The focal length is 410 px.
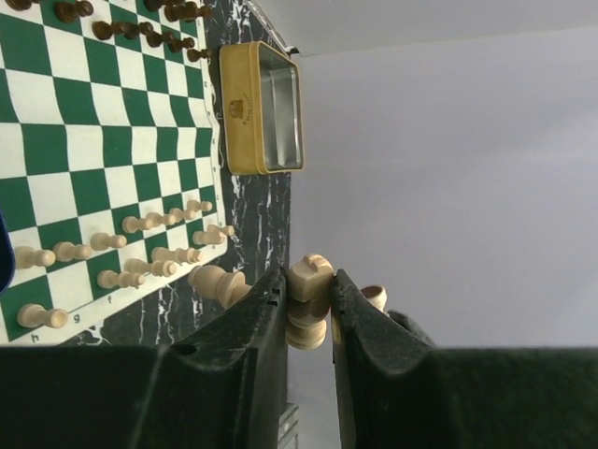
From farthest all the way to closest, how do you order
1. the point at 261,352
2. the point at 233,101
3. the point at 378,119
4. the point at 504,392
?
1. the point at 378,119
2. the point at 233,101
3. the point at 261,352
4. the point at 504,392

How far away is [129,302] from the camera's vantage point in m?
0.393

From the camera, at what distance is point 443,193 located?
30.31 inches

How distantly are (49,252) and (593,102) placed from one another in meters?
0.842

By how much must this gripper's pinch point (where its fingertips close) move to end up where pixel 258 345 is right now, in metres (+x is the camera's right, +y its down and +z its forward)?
(-0.011, 0.004, -0.073)

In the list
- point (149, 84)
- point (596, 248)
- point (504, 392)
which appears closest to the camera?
point (504, 392)

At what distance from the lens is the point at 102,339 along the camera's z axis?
0.362 m

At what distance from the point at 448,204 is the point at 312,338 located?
68.3 cm

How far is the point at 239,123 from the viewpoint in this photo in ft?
1.860

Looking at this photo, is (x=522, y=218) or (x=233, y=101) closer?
(x=233, y=101)

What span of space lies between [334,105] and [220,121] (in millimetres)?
360

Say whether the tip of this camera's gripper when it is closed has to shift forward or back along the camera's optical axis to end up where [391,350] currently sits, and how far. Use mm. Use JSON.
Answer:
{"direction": "back", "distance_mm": 75}

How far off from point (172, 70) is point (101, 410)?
0.486 meters

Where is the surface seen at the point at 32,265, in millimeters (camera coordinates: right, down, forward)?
(-186, 28, 286)

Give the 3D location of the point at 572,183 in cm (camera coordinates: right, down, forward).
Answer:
(48.8, -7.3, 69.7)

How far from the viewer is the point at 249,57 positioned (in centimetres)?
55.0

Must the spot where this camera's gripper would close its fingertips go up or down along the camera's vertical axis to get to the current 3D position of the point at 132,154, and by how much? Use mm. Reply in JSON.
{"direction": "up", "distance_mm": 87}

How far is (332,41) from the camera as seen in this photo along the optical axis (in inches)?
32.21

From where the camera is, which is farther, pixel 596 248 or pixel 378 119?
pixel 378 119

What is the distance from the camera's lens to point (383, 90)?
821 millimetres

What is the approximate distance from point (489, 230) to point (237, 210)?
465mm

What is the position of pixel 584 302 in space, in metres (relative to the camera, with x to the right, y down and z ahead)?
(0.499, 0.136, 0.679)

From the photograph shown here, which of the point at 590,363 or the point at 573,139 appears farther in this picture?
the point at 573,139

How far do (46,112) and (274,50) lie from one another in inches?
15.02

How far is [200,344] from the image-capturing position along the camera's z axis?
0.078m

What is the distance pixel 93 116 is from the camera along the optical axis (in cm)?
35.3

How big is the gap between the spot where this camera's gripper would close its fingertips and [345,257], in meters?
0.682
